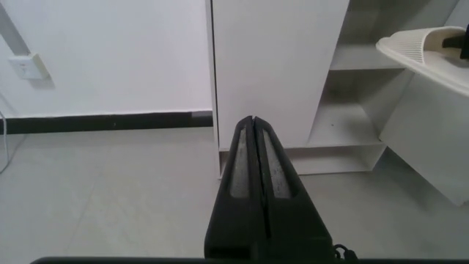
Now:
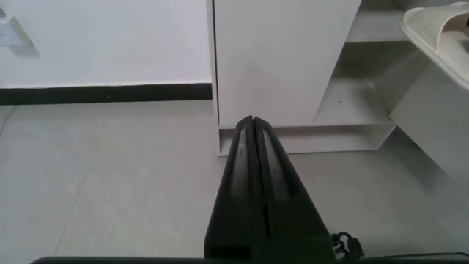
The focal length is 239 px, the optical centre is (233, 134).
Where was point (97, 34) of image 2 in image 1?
[109, 67]
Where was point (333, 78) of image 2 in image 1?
[323, 103]
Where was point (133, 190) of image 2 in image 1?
[135, 212]
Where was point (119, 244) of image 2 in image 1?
out of view
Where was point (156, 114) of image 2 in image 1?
[159, 141]
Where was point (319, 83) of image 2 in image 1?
[309, 106]
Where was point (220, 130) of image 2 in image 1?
[221, 153]
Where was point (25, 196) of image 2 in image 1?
[28, 219]
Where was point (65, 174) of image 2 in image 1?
[69, 197]
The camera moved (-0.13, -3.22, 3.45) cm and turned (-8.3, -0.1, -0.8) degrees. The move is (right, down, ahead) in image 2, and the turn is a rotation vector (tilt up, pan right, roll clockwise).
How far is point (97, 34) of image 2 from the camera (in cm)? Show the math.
Match in image 1: (109, 67)
Lens distortion: small
With the camera's turn undone = (109, 67) rotated by (8.3, 0.1, 0.8) degrees = (104, 26)
Shift in y = 26 - 34 = -8 px, too small to triangulate
Depth by eye ≈ 60.9 cm
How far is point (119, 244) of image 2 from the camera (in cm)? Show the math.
Match in image 1: out of view, so can't triangulate
Depth by eye ≈ 51.5 cm
